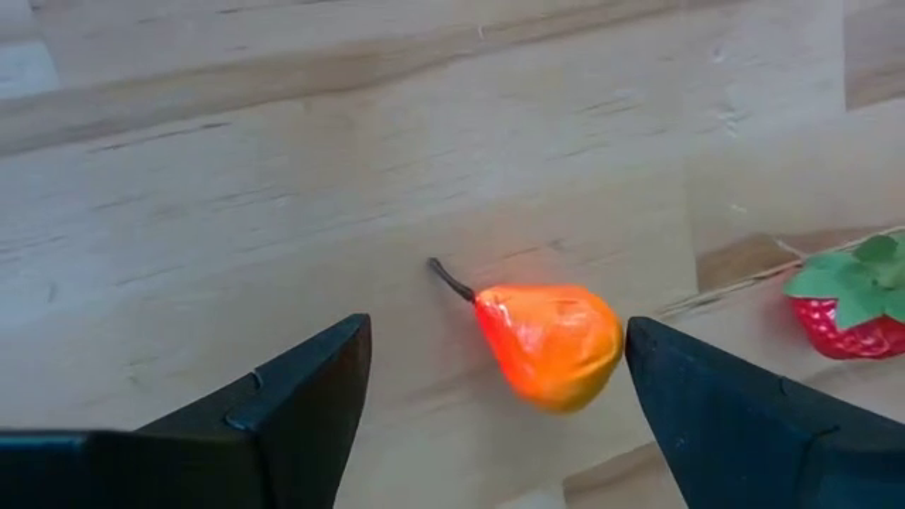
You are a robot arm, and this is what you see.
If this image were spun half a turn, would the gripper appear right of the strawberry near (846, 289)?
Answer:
yes
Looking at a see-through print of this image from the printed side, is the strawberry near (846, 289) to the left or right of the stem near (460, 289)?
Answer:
right
